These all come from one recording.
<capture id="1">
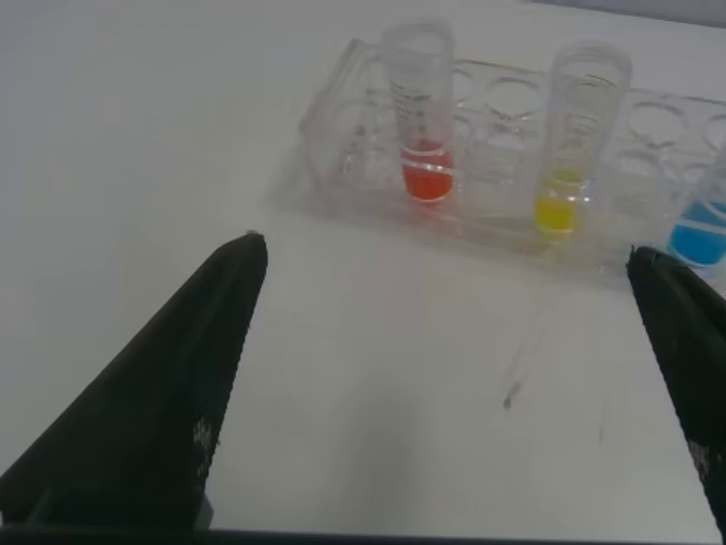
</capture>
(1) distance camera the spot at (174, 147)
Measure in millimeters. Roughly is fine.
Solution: ~386 millimeters
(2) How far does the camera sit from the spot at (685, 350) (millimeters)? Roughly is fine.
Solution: ~90 millimeters
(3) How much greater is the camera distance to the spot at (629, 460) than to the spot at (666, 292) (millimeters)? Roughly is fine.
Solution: ~124 millimeters
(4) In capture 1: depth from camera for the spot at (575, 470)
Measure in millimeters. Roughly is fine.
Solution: ~224 millimeters
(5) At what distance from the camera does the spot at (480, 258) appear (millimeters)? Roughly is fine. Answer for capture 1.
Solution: ~291 millimeters
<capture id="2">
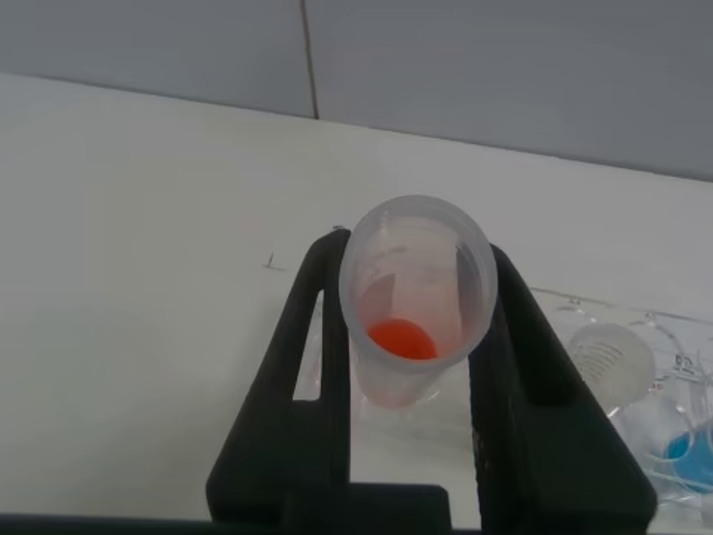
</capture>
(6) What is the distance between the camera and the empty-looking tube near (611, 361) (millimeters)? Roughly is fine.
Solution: ~181 millimeters
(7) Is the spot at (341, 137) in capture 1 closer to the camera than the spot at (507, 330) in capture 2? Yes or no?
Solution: No
